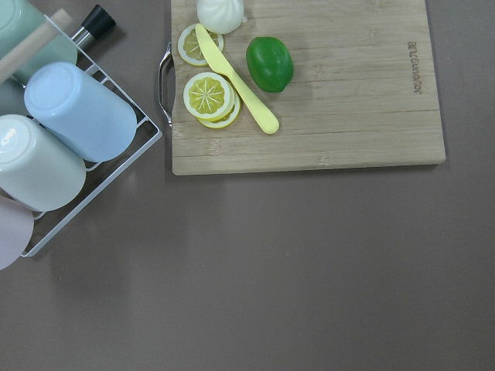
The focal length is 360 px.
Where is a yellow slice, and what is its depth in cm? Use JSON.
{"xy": [209, 94], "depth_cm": 43.4}
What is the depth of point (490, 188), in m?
0.432
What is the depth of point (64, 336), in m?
0.426
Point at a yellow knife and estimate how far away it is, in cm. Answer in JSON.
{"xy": [219, 63], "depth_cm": 44.5}
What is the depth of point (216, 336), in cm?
41.8
